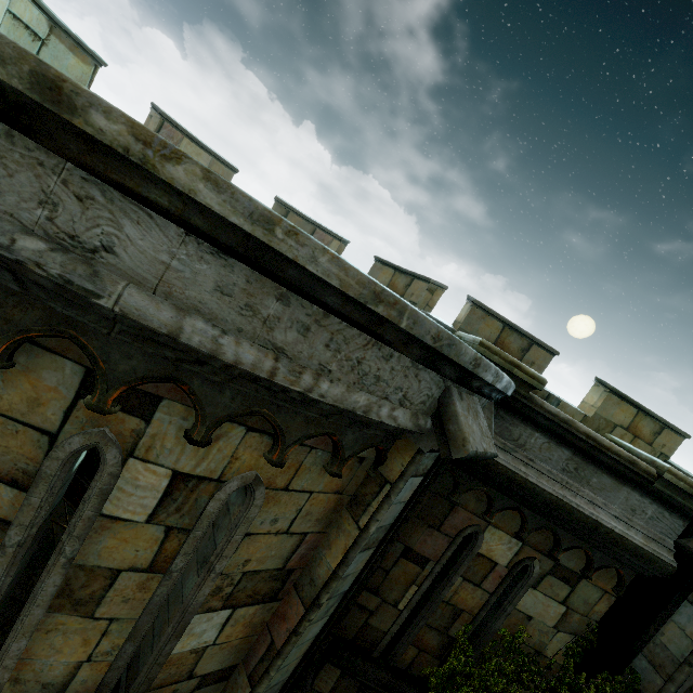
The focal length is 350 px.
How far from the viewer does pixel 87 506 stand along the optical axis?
221 centimetres

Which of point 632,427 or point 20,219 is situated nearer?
point 20,219

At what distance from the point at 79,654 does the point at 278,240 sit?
3.35 metres

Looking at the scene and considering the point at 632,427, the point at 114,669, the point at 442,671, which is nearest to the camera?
the point at 114,669

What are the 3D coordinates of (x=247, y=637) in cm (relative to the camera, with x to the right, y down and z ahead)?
(-98, 287, 343)

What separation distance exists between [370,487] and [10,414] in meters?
2.66

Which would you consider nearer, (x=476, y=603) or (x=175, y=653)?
(x=175, y=653)

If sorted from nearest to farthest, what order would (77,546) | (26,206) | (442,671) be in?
(26,206) → (77,546) → (442,671)

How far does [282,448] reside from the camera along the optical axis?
2.48 metres

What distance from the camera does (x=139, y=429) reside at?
2174mm

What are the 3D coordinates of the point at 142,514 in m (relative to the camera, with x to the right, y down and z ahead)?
(-1.39, 1.14, 2.36)

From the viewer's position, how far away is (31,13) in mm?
5496

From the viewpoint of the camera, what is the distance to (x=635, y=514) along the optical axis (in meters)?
4.75

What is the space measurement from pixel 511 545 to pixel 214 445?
465 cm

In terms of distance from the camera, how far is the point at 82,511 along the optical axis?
2.22 metres

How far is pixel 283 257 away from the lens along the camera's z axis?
1.75 meters

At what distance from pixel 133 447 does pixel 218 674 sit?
2885 mm

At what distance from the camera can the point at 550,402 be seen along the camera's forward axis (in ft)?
27.0

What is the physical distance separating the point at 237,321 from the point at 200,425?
2.50 feet

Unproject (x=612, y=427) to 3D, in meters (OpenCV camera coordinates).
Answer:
(6.44, 1.95, 8.39)

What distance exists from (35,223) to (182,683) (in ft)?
13.1

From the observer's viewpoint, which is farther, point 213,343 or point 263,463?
point 263,463

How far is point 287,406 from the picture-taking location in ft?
7.77
